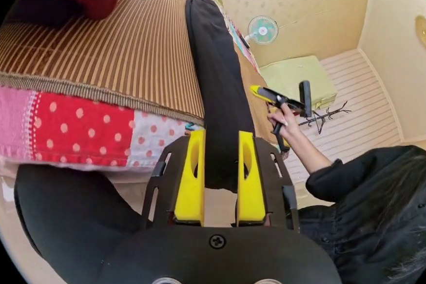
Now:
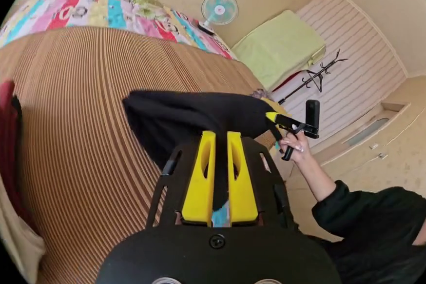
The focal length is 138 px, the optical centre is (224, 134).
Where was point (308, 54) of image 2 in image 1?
[318, 97]
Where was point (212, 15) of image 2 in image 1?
[254, 33]
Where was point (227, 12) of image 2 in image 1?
[268, 35]
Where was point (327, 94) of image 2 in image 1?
[325, 138]
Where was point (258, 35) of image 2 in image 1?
[281, 67]
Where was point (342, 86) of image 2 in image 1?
[340, 134]
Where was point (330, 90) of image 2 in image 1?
[328, 135]
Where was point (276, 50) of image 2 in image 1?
[292, 84]
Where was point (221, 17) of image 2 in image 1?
[261, 37]
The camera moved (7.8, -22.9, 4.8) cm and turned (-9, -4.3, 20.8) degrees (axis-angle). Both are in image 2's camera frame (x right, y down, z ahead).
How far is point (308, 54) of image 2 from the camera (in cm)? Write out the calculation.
In image 1: (318, 97)
Lens distortion: too large to triangulate
Depth ≈ 136.2 cm
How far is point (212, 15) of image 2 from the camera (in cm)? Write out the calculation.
In image 1: (254, 33)
Lens distortion: too large to triangulate
Depth ≈ 90.0 cm
